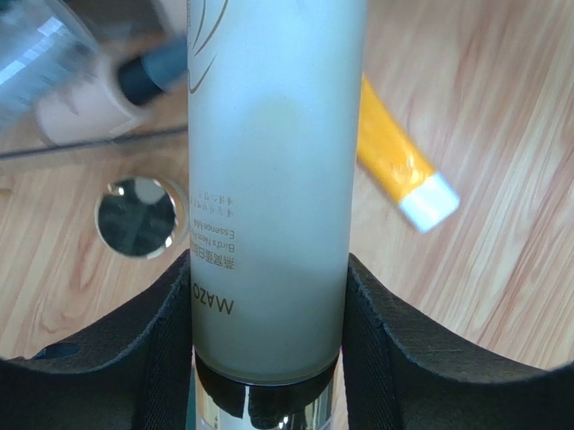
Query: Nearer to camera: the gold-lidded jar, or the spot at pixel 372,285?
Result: spot at pixel 372,285
